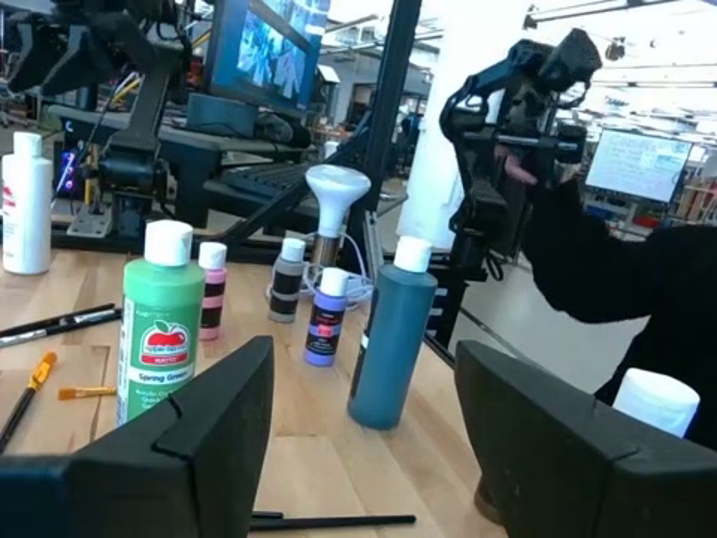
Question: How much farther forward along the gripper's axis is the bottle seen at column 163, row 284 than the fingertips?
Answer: 17.5 centimeters

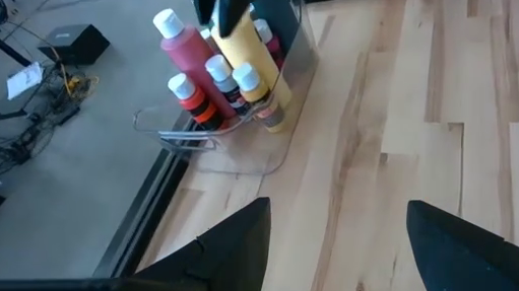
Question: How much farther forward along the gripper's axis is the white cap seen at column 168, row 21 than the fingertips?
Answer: 31.6 centimeters

